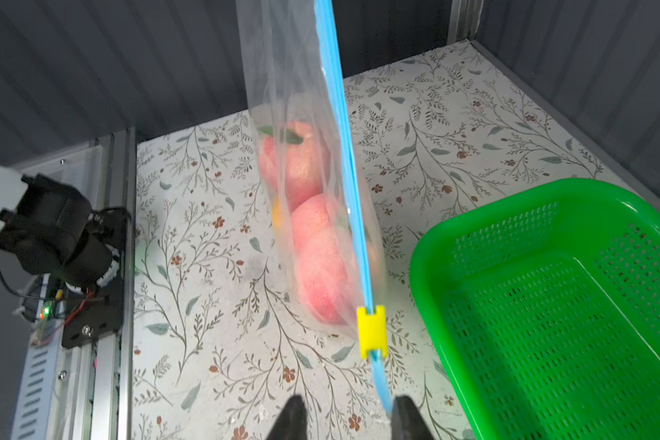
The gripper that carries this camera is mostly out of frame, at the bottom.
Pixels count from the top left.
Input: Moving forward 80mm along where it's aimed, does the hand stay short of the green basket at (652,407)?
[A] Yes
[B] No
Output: [A]
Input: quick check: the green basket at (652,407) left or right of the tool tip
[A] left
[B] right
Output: [B]
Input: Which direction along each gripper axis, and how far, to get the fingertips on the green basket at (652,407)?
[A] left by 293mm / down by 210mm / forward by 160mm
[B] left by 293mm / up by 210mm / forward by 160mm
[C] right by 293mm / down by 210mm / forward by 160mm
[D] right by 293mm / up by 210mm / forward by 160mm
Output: [C]
